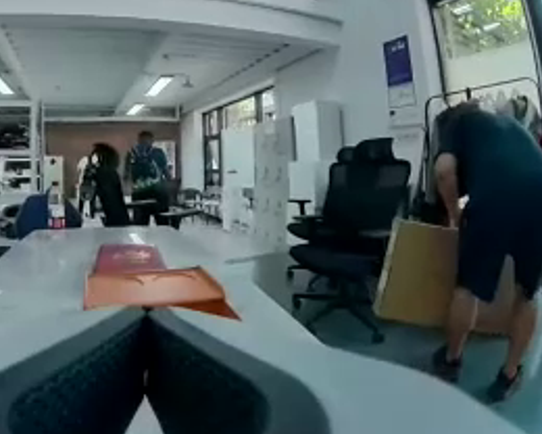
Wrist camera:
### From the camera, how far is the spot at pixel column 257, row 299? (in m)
Maybe 0.726m.

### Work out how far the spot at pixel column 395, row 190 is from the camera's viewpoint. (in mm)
It's roughly 2062mm from the lens.

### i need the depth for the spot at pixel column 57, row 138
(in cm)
The depth is 432.8cm.

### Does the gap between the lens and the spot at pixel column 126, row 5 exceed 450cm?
no

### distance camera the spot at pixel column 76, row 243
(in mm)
The spot at pixel column 76, row 243 sits about 982mm away.

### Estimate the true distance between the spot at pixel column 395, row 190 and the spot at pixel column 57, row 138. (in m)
Close to 4.986m.

